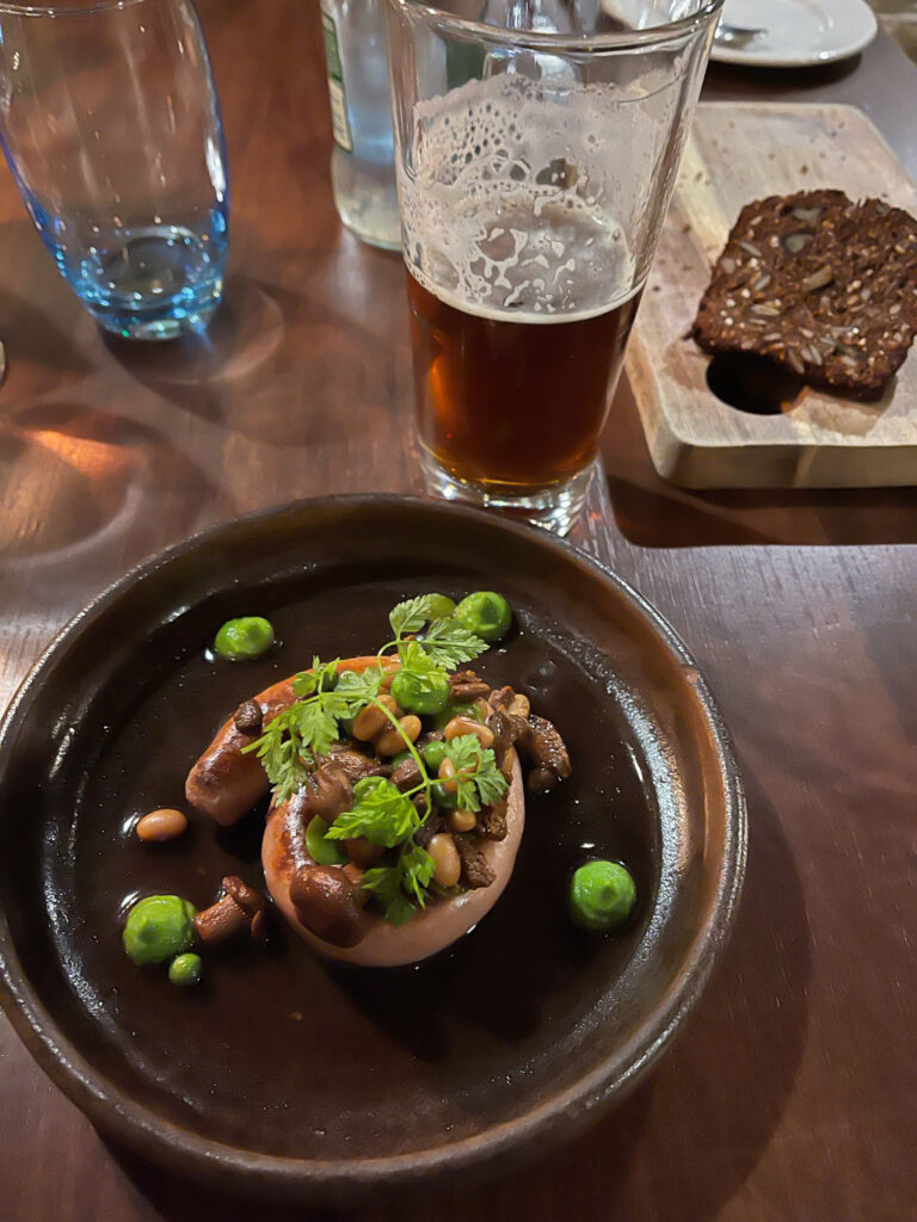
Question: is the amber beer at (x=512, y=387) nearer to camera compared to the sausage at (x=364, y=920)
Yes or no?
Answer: no

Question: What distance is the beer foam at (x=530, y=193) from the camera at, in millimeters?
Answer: approximately 393 millimeters

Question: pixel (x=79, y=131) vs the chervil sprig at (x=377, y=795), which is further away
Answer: pixel (x=79, y=131)

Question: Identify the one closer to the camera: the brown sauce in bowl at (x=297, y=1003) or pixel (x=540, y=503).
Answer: the brown sauce in bowl at (x=297, y=1003)

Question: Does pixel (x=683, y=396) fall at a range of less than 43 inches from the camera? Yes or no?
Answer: yes

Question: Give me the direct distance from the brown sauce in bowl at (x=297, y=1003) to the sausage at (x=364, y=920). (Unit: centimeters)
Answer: approximately 2.8 centimeters

